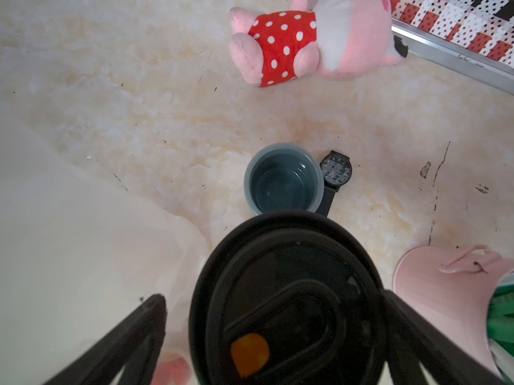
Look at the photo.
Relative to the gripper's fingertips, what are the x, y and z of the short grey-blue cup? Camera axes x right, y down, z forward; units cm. (1.9, -6.1, 16.9)
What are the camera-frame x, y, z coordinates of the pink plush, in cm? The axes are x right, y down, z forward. (6.9, -14.6, 22.9)
